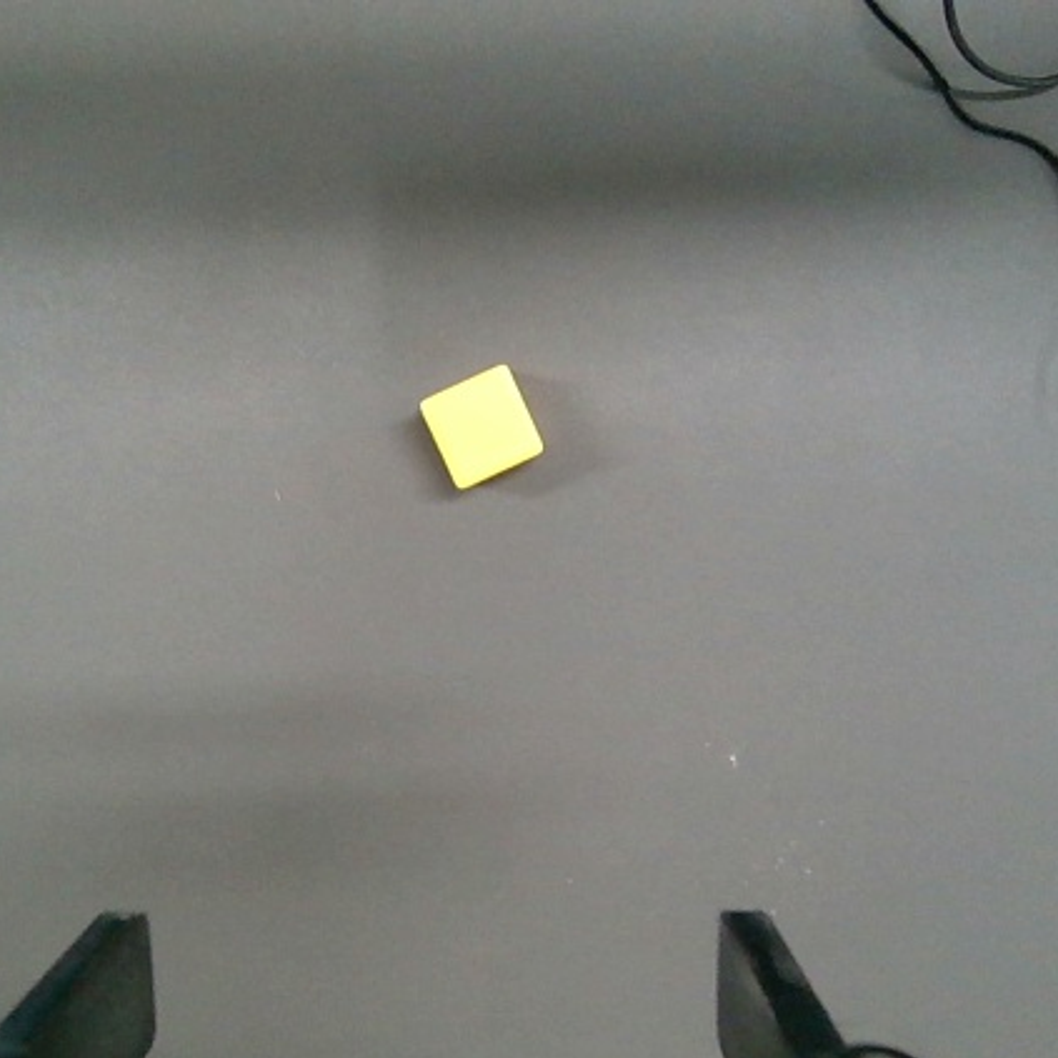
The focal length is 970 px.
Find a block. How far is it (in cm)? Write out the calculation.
Position in the image: (481, 423)
Edges: (462, 384), (502, 470)
Size in pixels = sqrt((502 - 462)**2 + (470 - 384)**2) = 95 px
True size ~ 4.9 cm
Distance from the camera = focal length * true size / size in pixels = 970 * 4.9 / 95 = 50.0 cm
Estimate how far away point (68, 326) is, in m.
0.551
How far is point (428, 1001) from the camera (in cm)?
61.7
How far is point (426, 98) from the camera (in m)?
0.520
